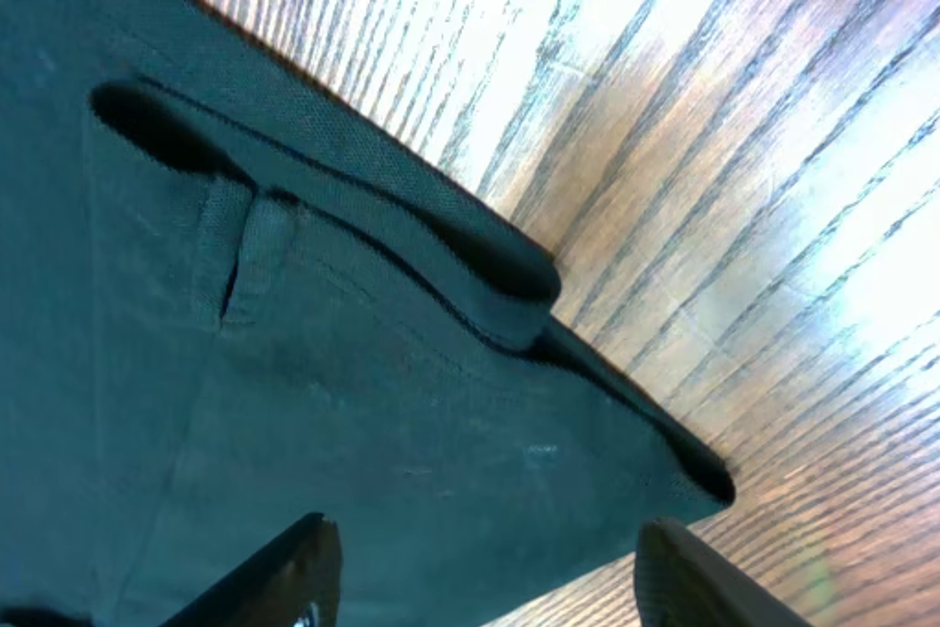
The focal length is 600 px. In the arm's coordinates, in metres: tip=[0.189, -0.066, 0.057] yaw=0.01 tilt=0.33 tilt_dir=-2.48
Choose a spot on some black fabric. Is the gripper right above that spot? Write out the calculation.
Black fabric: at (236, 341)
Going straight down, the gripper lands at: (556, 324)
Error right in the image ≈ -0.096 m
Error up in the image ≈ -0.025 m
Image right, in the arm's axes = (cos(yaw), sin(yaw)) = (cos(0.01), sin(0.01)) = (1.000, 0.010)
Image up, in the arm's axes = (-sin(yaw), cos(yaw)) = (-0.010, 1.000)
Move = error right * image right + error up * image up = -0.096 * (1.000, 0.010) + (-0.025) * (-0.010, 1.000) = (-0.096, -0.026) m
Goal = tip + move = (0.189, -0.066) + (-0.096, -0.026) = (0.093, -0.092) m
Length of the move = sqrt((-0.096)^2 + (-0.026)^2) = 0.099 m
Lined up (within 0.02 m)? 0.099 >= 0.02, so no
